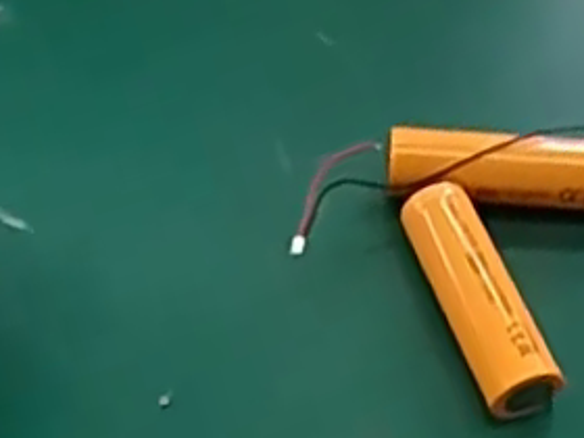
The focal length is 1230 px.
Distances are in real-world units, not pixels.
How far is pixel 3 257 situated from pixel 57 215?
0.86 inches

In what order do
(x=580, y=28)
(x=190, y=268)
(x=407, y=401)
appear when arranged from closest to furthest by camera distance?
(x=407, y=401), (x=190, y=268), (x=580, y=28)

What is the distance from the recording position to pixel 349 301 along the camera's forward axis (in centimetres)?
35.8

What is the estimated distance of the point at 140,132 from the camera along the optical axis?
0.414m

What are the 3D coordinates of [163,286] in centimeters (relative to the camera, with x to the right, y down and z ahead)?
(-3.9, 2.1, 37.4)

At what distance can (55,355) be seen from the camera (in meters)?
0.359

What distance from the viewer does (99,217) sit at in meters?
0.395

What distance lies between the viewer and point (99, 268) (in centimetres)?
38.4

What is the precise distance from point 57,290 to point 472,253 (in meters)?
0.128

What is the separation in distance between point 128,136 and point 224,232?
0.171 ft

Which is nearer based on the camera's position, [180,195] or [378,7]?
[180,195]

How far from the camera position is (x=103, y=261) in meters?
0.386

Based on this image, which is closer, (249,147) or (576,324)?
(576,324)

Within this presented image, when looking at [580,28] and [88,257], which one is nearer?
[88,257]

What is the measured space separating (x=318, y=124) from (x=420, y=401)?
114 millimetres

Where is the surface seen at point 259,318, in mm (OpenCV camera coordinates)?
(-9, 29, 359)

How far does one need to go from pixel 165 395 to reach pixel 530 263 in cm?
11.7

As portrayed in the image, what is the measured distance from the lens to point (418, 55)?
1.398 ft

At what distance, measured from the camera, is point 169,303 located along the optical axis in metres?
0.368

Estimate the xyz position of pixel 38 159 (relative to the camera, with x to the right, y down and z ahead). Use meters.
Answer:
(-0.084, -0.020, 0.410)

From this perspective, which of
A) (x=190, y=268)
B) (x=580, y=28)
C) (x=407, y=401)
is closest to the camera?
(x=407, y=401)

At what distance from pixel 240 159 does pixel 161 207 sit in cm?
3.1

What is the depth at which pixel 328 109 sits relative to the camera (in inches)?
16.42
